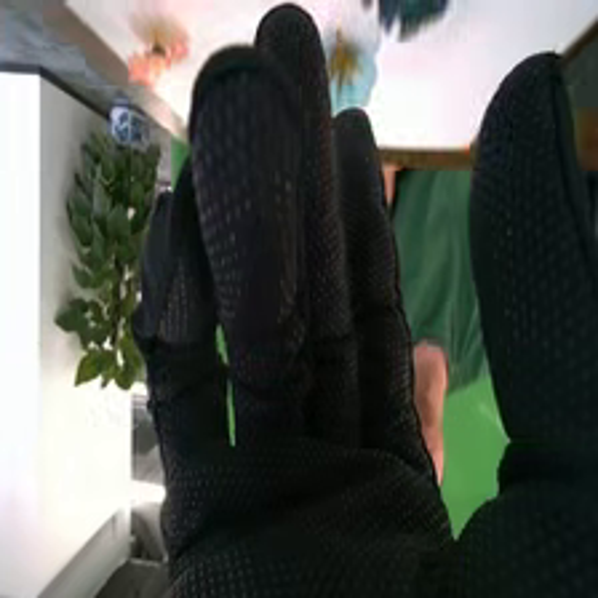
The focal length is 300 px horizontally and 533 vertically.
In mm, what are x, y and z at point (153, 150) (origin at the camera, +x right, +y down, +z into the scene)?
(-1470, -816, 2972)

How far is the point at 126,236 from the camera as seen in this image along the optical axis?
2.904m

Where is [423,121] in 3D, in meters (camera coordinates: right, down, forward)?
(0.102, -0.083, 0.252)

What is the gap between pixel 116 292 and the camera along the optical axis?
2952 mm

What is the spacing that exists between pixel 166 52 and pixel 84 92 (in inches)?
126.23

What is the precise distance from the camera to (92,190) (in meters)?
2.778

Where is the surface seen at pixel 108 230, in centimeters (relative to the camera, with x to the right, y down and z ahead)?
(-183.3, -35.2, 283.2)

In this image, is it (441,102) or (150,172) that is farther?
(150,172)

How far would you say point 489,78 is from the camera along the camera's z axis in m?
0.194

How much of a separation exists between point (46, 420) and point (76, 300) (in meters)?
0.628

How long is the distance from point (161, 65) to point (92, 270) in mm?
3224

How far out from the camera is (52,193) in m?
2.489

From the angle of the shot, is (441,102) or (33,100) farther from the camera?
(33,100)

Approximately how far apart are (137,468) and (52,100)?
2.180 metres

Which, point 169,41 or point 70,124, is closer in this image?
point 169,41

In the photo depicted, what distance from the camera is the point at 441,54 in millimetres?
180

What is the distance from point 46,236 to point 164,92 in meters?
3.004

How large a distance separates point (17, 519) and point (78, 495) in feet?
1.390

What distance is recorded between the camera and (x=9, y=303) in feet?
7.948

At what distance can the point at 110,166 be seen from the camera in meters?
2.800

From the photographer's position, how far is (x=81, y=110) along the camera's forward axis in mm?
2660
